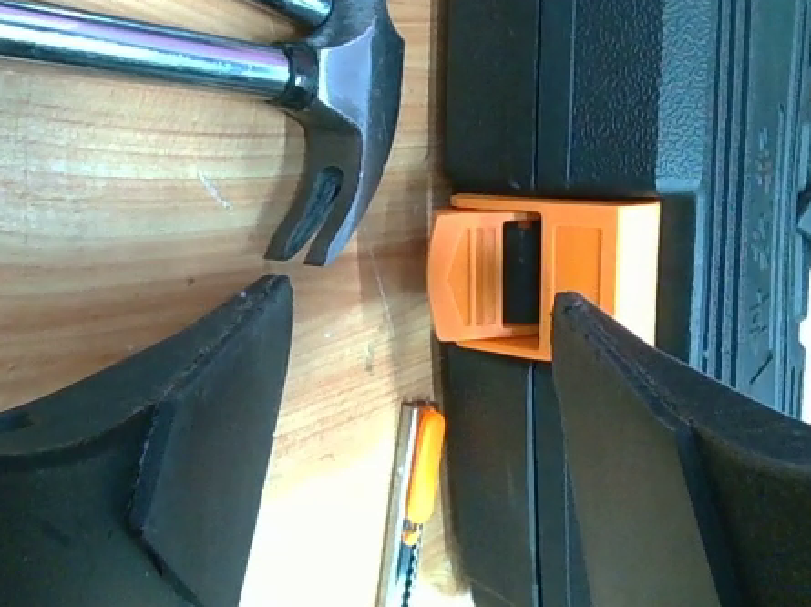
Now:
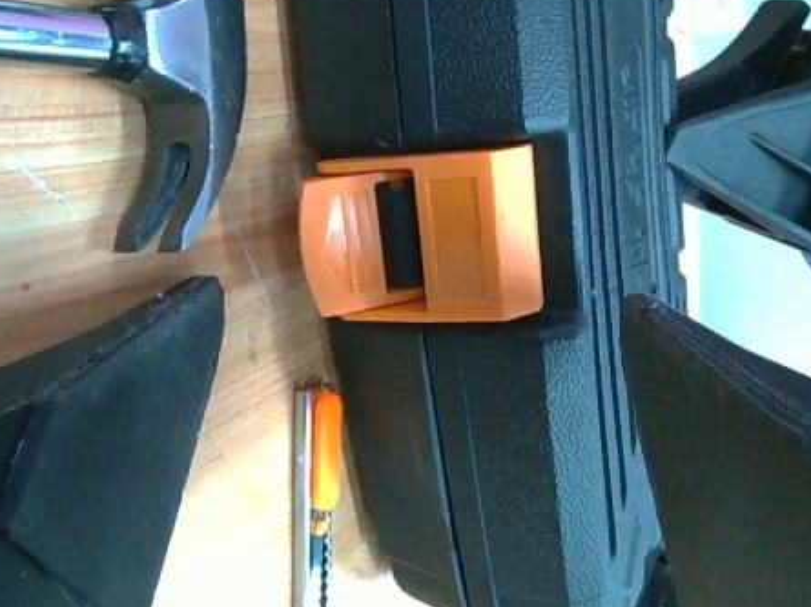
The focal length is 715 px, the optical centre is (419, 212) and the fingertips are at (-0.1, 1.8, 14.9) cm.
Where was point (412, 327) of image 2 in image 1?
[522, 361]
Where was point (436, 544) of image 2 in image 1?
[518, 573]
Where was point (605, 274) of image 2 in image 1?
[720, 336]
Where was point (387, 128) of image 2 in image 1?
[521, 171]
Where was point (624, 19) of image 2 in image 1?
[768, 84]
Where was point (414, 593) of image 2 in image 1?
out of view
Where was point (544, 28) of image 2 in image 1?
[685, 93]
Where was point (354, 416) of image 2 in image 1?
[455, 437]
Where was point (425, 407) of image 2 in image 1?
[525, 438]
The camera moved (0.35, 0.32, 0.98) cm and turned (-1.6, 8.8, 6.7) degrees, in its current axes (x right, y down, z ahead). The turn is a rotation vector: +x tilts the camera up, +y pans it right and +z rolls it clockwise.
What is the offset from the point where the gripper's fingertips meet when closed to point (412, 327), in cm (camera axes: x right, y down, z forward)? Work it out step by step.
In image 1: (522, 361)
Lens distortion: small
Corrected for the turn = (522, 361) rotated by (1.6, -8.8, -6.7) degrees = (427, 332)
Disparity in x = 427 - 412 = 15 px
Pixels from centre = 427 - 419 = 8 px
Depth = (focal length * move right - pixels from centre * move ahead) / disparity = (715 * 0.35 - 8 * 0.98) / 15 = (250.25 - 7.84) / 15 = 242.41 / 15 = 16.2 cm
Right of the camera = (x - centre x) * depth / focal length = (412 - 419) * 16.2 / 715 = -0.2 cm
Down from the camera = (y - centre y) * depth / focal length = (327 - 212) * 16.2 / 715 = 2.6 cm
From the fingertips = (right, down, depth) - fingertips = (-0.2, 2.6, 16.2) - (-0.1, 1.8, 14.9) = (-0.1, 0.8, 1.3) cm
Between the fingers? maybe
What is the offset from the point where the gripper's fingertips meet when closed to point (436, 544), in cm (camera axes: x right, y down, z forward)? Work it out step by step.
In image 1: (518, 573)
Lens distortion: small, but the shift is too small to rely on once the turn is undone
Depth by eye ≈ 18.4 cm
Right of the camera = (x - centre x) * depth / focal length = (436 - 419) * 18.4 / 715 = 0.4 cm
Down from the camera = (y - centre y) * depth / focal length = (544 - 212) * 18.4 / 715 = 8.5 cm
From the fingertips = (right, down, depth) - fingertips = (0.4, 8.5, 18.4) - (-0.1, 1.8, 14.9) = (0.5, 6.7, 3.5) cm
Between the fingers? no
